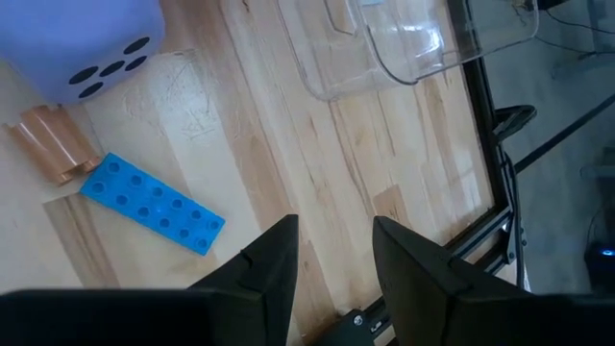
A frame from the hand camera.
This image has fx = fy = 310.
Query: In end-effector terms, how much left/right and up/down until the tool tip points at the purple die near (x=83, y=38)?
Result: 0.119m to the left, 0.064m up
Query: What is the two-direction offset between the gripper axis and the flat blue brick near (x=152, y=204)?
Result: 0.123m to the left, 0.044m down
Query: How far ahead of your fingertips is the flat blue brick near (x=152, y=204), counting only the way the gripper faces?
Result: 0.107m
